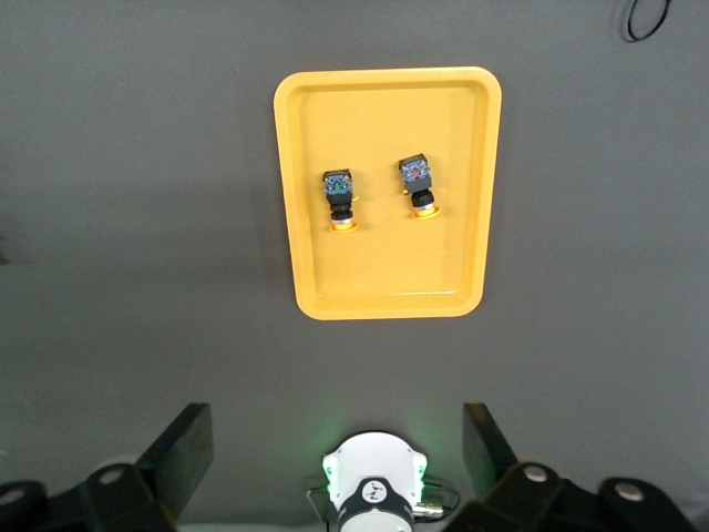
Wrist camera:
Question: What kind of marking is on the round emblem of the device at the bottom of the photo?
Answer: A dark logo on white

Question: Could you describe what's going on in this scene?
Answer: A shallow tray holding two small objects sits on a plain surface. At the bottom edge there are dark gripper jaws on either side of a rounded device with glowing lights, and a bit of thin cable shows in the top right corner.

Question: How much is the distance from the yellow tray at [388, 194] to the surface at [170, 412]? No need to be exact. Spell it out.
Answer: Fifty-four centimetres.

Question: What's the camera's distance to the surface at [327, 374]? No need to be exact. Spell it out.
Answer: Seventy-one centimetres.

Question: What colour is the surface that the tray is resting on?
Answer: Grey

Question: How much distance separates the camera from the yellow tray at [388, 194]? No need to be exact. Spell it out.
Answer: Fifty-seven centimetres.

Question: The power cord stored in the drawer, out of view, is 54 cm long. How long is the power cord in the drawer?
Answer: 54 cm

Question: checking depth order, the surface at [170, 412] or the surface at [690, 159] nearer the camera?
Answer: The surface at [690, 159].

